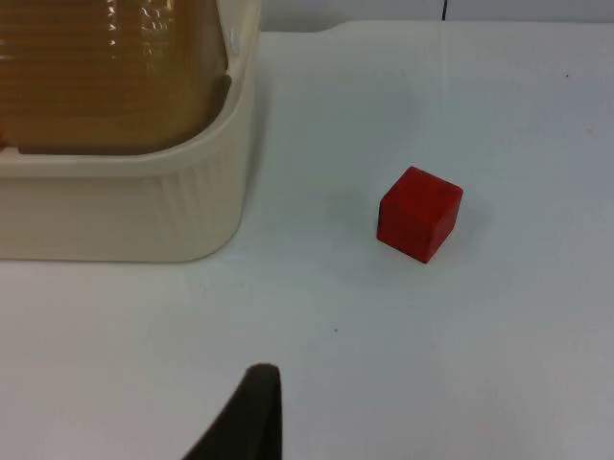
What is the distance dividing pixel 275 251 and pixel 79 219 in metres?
0.158

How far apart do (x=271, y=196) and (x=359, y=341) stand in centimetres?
17.3

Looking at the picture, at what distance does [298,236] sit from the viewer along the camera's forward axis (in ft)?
1.673

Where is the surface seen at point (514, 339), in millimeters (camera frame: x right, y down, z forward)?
(155, 69, 436)

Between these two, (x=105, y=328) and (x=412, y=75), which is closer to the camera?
(x=105, y=328)

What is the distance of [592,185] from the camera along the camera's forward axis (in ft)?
1.763

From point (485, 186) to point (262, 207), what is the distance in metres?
0.207

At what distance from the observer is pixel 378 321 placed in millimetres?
451

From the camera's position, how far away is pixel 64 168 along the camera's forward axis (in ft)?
1.302

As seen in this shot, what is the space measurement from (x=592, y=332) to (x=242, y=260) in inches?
10.93

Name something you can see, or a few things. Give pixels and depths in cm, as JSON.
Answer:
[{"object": "red block", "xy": [419, 213], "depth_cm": 45.1}]

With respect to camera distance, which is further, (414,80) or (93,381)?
(414,80)

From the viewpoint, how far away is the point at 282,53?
696 millimetres

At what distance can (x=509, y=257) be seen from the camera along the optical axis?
48.7cm

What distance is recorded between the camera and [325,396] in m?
0.413

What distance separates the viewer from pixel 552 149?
0.569 m

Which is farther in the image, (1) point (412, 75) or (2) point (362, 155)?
(1) point (412, 75)

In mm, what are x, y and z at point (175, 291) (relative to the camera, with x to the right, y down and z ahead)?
(-106, 37, 476)
